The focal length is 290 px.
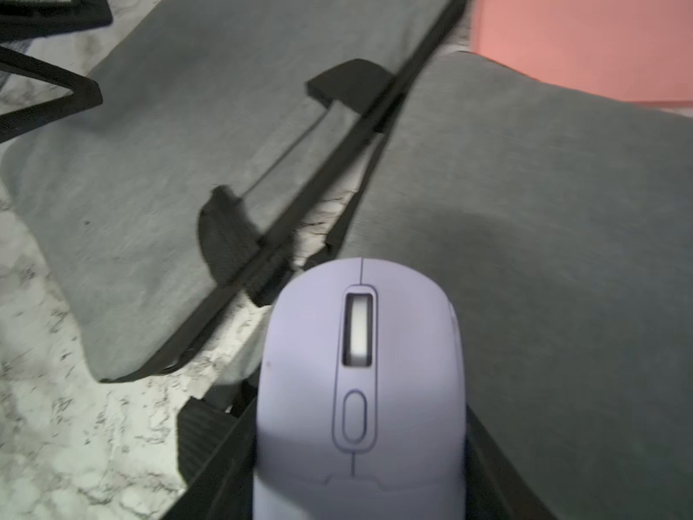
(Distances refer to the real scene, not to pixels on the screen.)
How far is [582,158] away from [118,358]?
0.315 meters

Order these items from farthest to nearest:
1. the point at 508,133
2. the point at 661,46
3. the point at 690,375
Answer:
the point at 661,46, the point at 508,133, the point at 690,375

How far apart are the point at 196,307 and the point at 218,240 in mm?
43

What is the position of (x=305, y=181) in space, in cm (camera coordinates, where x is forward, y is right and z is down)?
(19.2, -2.7, -4.8)

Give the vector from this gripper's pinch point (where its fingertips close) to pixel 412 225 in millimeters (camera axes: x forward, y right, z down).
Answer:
(69, 32, -68)

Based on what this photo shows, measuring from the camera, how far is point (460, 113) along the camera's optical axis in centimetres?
17.5

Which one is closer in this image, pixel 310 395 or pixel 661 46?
pixel 310 395

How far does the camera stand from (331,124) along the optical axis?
199 mm

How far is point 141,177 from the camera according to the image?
0.231m

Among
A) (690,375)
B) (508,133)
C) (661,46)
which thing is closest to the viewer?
(690,375)

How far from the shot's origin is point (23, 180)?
275 millimetres

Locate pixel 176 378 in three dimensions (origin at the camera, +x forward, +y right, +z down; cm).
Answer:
(23.2, -12.9, 8.5)

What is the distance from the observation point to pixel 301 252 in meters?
0.206

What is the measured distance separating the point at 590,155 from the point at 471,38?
0.136m

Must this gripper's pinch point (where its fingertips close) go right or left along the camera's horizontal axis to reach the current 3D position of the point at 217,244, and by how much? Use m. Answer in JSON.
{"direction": "left", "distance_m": 0.090}

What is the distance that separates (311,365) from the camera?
0.074 meters

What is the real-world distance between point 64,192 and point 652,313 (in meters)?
0.404

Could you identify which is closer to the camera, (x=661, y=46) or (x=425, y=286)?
(x=425, y=286)

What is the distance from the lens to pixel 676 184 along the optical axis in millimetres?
138

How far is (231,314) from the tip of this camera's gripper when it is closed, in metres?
0.157

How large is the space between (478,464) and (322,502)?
3.7 centimetres

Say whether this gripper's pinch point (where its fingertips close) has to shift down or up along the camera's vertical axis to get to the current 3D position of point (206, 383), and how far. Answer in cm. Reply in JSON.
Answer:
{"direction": "down", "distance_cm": 3.5}

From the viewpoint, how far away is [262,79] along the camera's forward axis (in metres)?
0.231

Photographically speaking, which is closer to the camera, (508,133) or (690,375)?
(690,375)

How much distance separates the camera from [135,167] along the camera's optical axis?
0.773 ft

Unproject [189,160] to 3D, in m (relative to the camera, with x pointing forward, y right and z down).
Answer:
(0.222, -0.116, -0.069)

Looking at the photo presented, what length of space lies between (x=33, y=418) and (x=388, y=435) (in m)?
0.350
